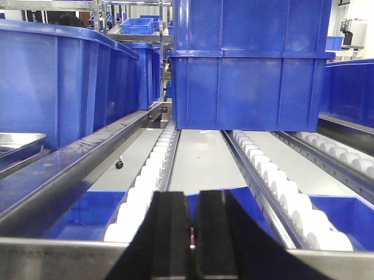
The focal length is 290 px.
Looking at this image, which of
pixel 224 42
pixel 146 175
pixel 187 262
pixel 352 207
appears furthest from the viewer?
pixel 352 207

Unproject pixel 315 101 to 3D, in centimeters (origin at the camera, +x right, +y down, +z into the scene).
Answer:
(28.0, -6.1, 63.4)

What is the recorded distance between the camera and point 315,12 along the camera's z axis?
59.9 centimetres

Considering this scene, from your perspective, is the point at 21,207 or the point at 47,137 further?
the point at 47,137

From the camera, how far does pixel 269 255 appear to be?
0.071m

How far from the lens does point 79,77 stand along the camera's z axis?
0.396 meters

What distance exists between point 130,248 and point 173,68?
58.2 cm

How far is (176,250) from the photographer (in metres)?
0.077

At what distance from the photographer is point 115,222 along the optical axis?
0.766ft

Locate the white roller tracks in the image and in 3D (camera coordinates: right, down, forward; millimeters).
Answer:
[269,175], at (105, 59, 371)

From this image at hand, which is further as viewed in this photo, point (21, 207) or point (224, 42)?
point (224, 42)

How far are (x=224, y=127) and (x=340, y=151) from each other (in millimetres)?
250

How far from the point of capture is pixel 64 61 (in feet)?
1.262

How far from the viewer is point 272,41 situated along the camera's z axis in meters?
0.605

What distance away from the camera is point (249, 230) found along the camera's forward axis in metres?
0.084

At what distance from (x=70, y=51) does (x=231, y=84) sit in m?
0.348

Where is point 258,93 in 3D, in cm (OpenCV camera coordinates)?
(15.6, -7.9, 62.9)
